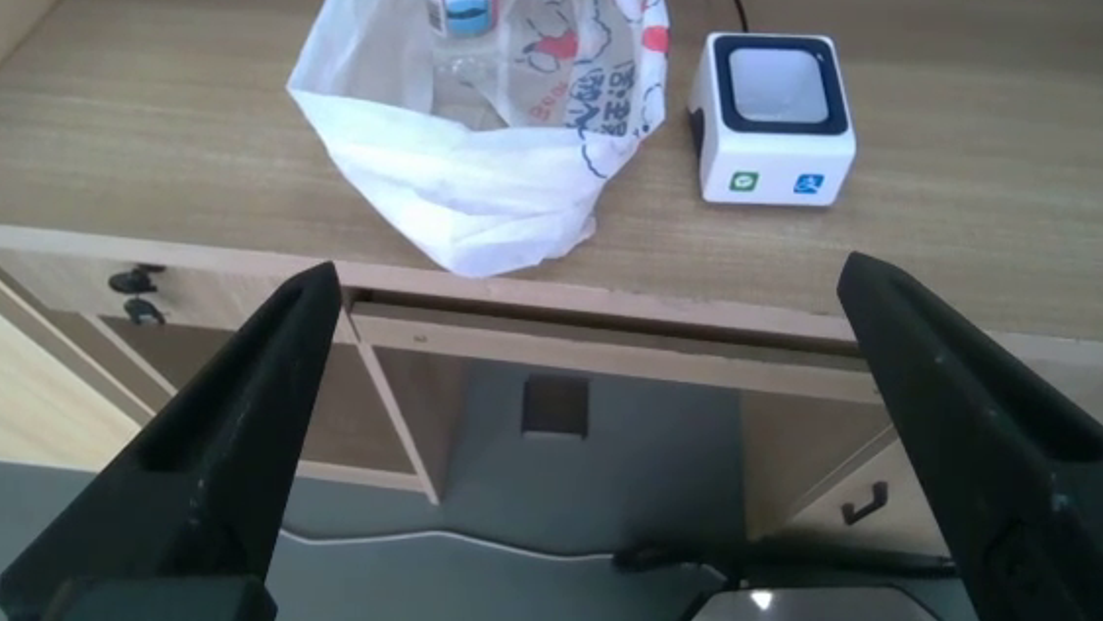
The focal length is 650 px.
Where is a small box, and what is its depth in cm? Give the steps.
Location: (768, 108)
Opposite edges: (771, 36), (771, 202)
Apparent size = 202 − 36 = 166 px
Physical size ≈ 12.2 cm
Depth = focal length × physical size / apparent size = 650 × 12.2 / 166 = 47.8 cm
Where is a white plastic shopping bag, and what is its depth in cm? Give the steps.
Location: (490, 191)
Opposite edges: (300, 109), (663, 109)
Apparent size = 663 − 300 = 363 px
Physical size ≈ 23.3 cm
Depth = focal length × physical size / apparent size = 650 × 23.3 / 363 = 41.7 cm
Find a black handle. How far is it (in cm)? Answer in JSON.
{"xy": [851, 514], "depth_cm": 80.8}
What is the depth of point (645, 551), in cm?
101.9
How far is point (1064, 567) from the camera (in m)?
0.075
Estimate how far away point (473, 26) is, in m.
0.497
